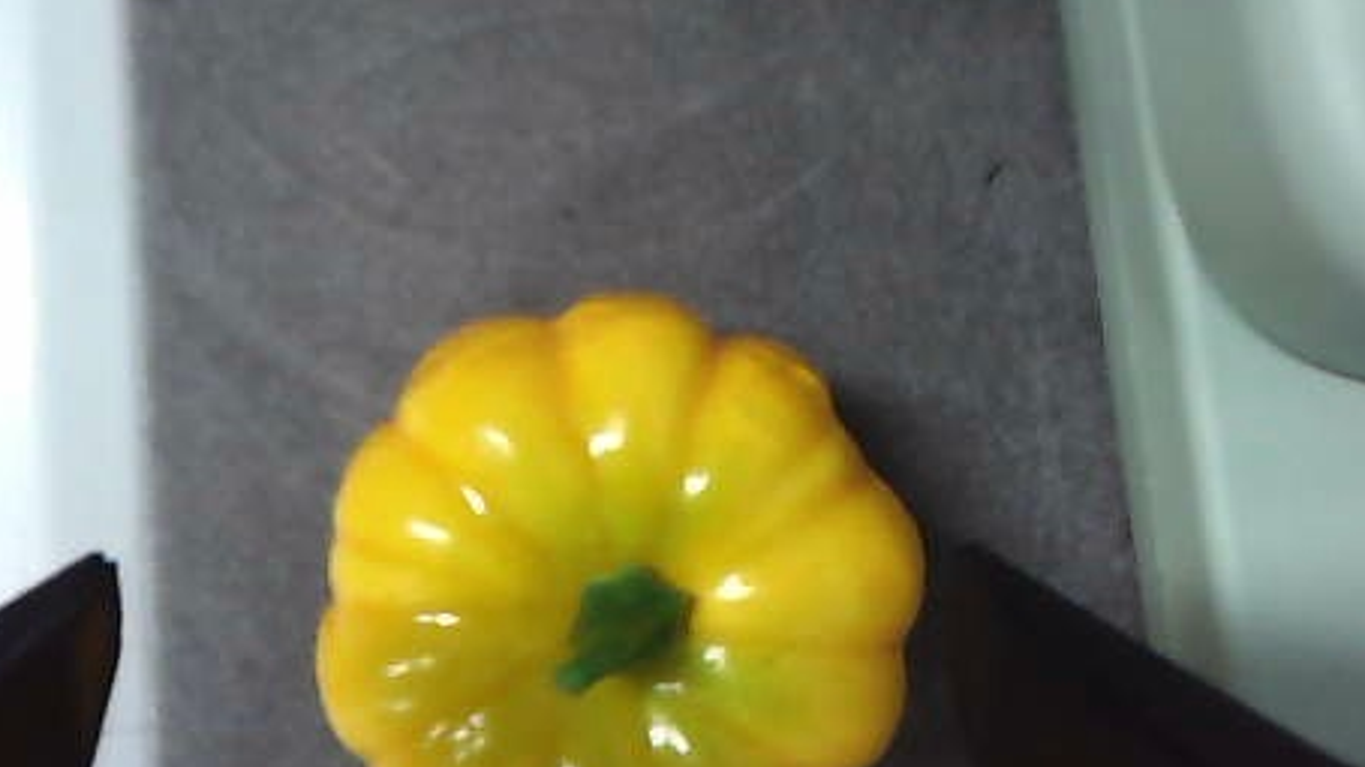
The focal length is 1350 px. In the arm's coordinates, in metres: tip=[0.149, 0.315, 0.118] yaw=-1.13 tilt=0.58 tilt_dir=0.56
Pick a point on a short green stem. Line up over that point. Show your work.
Short green stem: at (632, 618)
Where the gripper would land: (563, 585)
Error right in the picture ≈ 0.008 m
Error up in the picture ≈ -0.004 m
Picture right, in the arm's axes = (cos(yaw), sin(yaw)) = (cos(-1.13), sin(-1.13)) = (0.427, -0.904)
Picture up, in the arm's axes = (-sin(yaw), cos(yaw)) = (0.904, 0.427)
Move = error right × picture right + error up × picture up = 0.008 × (0.427, -0.904) + (-0.004) × (0.904, 0.427) = (0.000, -0.009) m
Target = tip + move = (0.149, 0.315) + (0.000, -0.009) = (0.149, 0.306) m
Length of the move = √(0.000² + (-0.009)²) = 0.009 m
Lined up already (within 0.02 m)? 0.009 < 0.02, so yes
